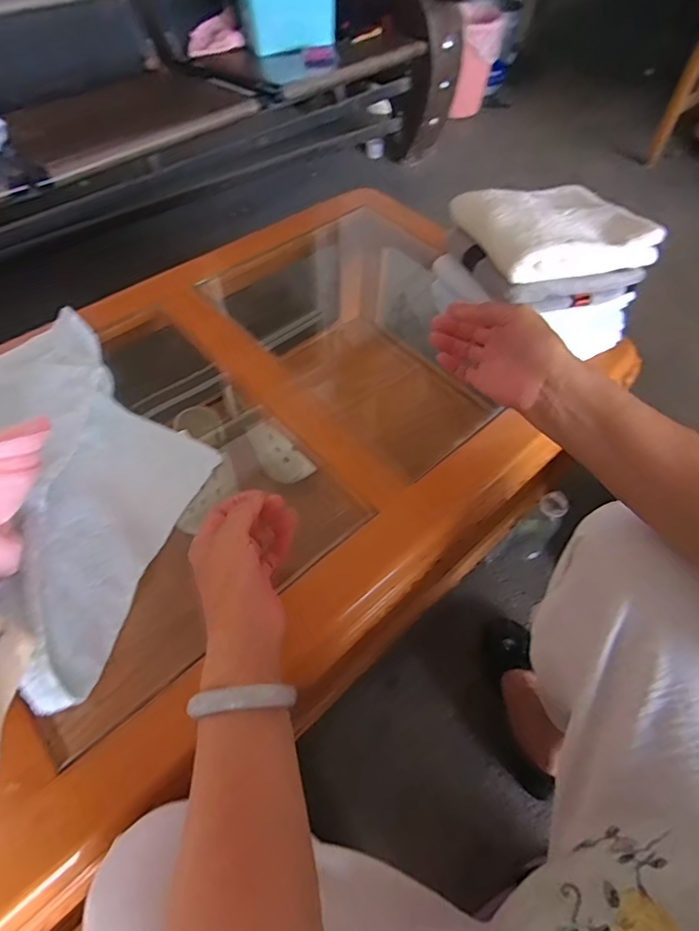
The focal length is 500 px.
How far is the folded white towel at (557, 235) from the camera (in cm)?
57.0
